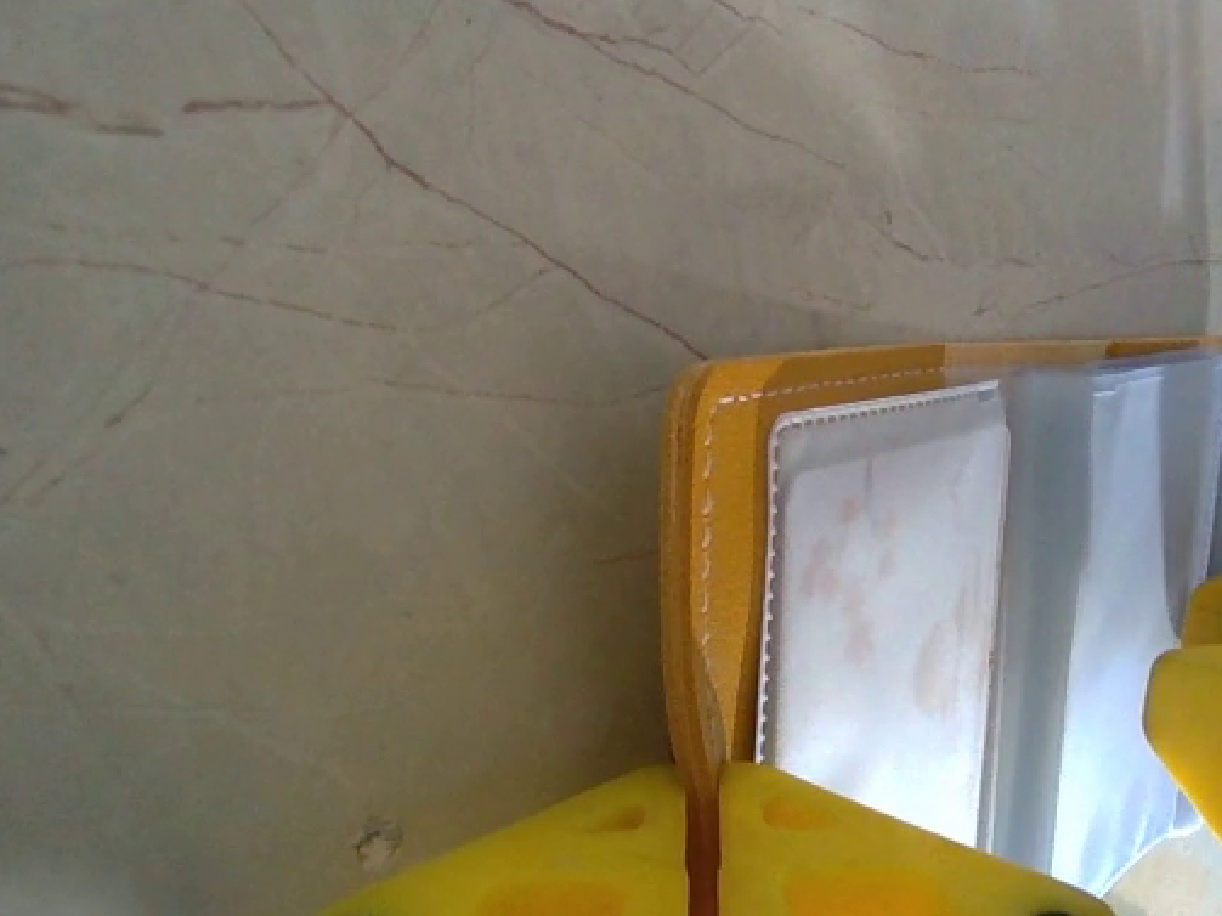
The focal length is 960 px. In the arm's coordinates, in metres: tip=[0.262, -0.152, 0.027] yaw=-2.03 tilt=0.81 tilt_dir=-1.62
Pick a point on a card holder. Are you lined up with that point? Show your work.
Card holder: at (713, 504)
Going straight down, the gripper lands at: (627, 779)
Gap right in the image ≈ 0.005 m
Gap up in the image ≈ 0.029 m
Image right, in the arm's axes = (cos(yaw), sin(yaw)) = (cos(-2.03), sin(-2.03)) = (-0.443, -0.896)
Image up, in the arm's axes = (-sin(yaw), cos(yaw)) = (0.896, -0.443)
Move = gap right · image right + gap up · image up = 0.005 · (-0.443, -0.896) + 0.029 · (0.896, -0.443) = (0.024, -0.017) m
Goal = tip + move = (0.262, -0.152) + (0.024, -0.017) = (0.286, -0.169) m
Distance to move = √(0.024² + (-0.017)²) = 0.029 m
Lined up (within 0.02 m)? 0.029 ≥ 0.02, so no
